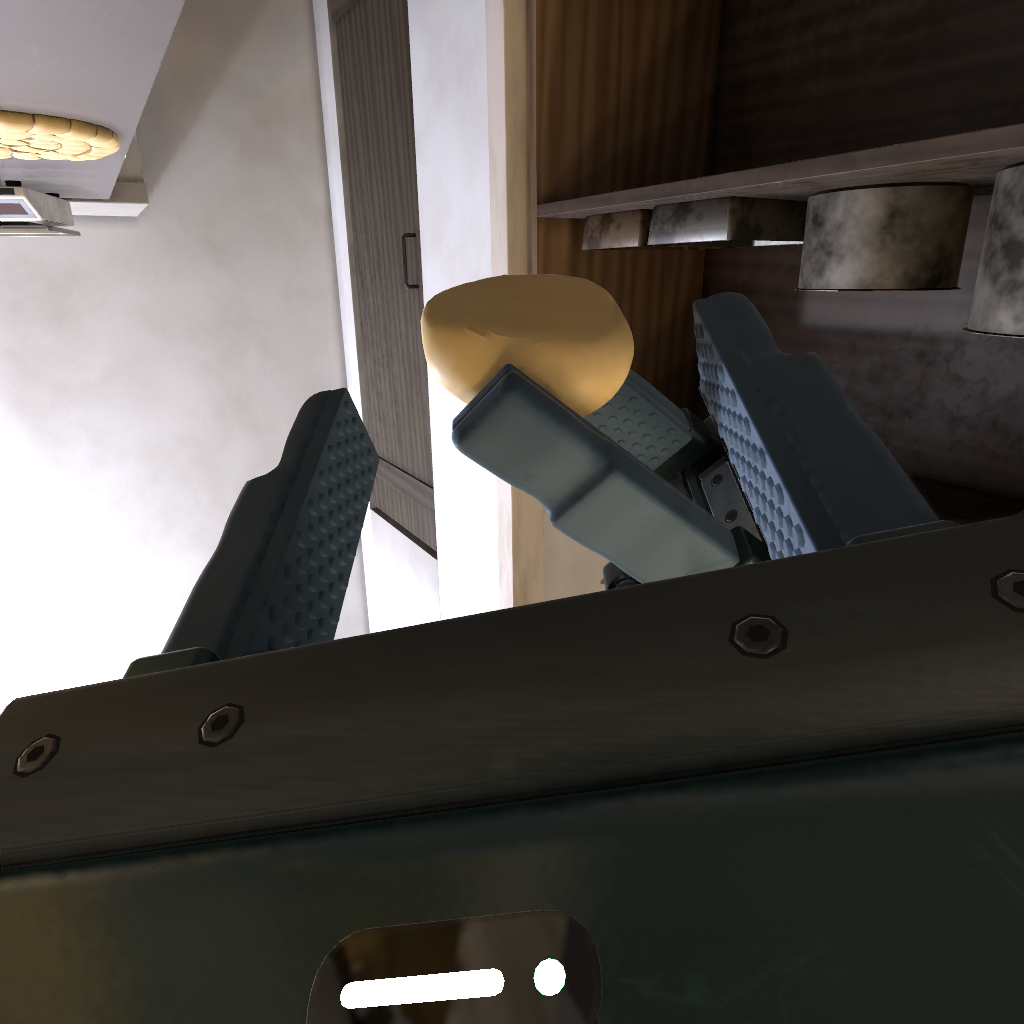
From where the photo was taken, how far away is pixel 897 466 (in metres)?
0.088

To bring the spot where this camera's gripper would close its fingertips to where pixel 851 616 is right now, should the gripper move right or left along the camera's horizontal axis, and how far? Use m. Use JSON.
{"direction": "right", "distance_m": 0.026}

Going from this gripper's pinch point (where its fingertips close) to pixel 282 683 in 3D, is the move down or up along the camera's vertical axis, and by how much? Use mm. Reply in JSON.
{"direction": "down", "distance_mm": 44}

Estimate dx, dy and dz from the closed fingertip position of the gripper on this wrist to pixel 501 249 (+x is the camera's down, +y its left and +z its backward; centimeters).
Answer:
(-57.5, 2.7, -145.1)

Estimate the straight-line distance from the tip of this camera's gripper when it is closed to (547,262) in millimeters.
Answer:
1541

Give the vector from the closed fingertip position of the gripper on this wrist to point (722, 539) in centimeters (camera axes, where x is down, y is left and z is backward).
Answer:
(3.4, -4.9, -1.9)

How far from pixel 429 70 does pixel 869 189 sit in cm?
129.5

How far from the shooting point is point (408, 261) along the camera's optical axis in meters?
2.227

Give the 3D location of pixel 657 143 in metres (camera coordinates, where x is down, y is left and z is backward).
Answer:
(-0.873, -0.345, -1.655)

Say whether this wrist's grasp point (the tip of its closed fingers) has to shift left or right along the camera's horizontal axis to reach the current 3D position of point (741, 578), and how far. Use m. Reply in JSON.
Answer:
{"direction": "right", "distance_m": 0.019}

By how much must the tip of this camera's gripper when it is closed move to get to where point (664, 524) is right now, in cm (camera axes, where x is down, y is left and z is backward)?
(3.0, -3.3, -1.1)

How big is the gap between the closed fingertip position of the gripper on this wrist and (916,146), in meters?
0.942

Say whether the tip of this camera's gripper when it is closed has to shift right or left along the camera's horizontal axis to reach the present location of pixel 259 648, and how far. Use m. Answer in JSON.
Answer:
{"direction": "left", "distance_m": 0.038}

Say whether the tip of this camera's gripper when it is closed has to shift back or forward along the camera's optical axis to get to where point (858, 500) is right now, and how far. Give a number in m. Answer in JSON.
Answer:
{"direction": "back", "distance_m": 0.066}

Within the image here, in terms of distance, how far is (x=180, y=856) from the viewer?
5.8 cm

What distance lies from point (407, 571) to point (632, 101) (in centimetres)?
174.4

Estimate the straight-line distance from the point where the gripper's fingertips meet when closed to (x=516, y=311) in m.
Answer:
0.018

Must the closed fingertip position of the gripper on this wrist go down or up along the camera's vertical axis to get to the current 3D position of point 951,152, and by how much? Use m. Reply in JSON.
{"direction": "up", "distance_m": 0.390}

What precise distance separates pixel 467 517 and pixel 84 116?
4.493 feet

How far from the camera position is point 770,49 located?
155.6 centimetres
